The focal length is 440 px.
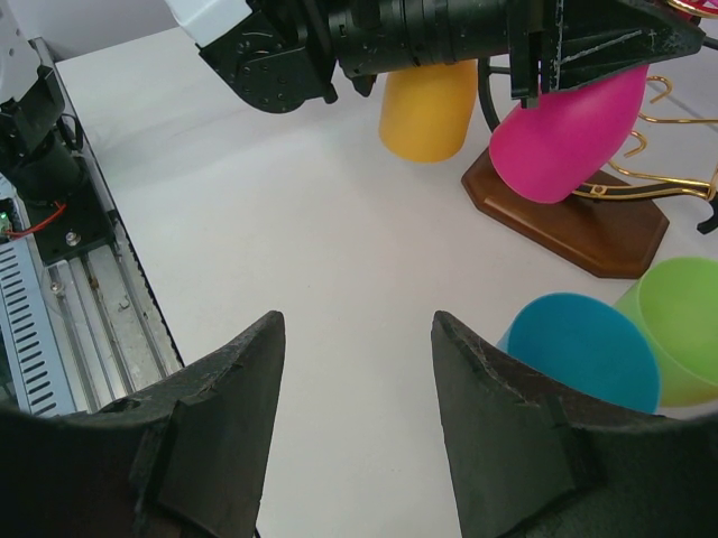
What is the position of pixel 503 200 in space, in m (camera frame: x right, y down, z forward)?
(0.155, -0.076, 0.481)

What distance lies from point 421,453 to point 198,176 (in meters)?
0.38

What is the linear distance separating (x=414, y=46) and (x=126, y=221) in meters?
0.36

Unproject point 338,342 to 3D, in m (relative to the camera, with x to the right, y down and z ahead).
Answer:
(-0.022, 0.068, 0.406)

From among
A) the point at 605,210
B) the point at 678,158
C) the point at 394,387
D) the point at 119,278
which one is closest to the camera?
the point at 394,387

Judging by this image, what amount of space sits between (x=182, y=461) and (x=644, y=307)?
0.995 ft

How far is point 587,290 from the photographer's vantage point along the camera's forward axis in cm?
44.3

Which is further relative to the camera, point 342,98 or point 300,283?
point 342,98

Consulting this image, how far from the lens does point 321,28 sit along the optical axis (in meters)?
0.26

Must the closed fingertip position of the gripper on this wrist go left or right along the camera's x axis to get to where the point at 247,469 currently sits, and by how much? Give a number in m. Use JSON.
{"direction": "left", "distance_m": 0.024}

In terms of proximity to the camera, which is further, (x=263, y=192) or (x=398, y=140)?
(x=263, y=192)

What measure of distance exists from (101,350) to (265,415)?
13.84 inches

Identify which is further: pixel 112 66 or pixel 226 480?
pixel 112 66

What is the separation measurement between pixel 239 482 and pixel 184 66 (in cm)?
64.6

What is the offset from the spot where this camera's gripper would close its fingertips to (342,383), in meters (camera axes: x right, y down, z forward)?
(-0.016, 0.085, 0.237)

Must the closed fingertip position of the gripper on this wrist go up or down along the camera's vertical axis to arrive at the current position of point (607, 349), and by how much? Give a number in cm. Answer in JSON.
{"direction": "down", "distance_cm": 3.1}

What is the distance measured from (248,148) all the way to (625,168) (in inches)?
18.08

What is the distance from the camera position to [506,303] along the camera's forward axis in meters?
0.43

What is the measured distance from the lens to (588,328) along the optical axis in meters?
0.26

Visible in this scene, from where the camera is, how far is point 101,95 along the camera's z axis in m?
0.57

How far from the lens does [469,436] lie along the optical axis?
99 mm

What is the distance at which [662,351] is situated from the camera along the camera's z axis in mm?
234

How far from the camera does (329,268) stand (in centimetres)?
44.6

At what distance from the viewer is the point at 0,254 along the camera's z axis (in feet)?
1.45

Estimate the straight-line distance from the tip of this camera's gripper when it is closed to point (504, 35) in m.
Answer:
0.19

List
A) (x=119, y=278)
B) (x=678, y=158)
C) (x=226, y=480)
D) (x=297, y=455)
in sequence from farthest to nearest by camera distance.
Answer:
(x=678, y=158)
(x=119, y=278)
(x=297, y=455)
(x=226, y=480)

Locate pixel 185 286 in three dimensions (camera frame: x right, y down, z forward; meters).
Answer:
(-0.174, 0.017, 0.430)
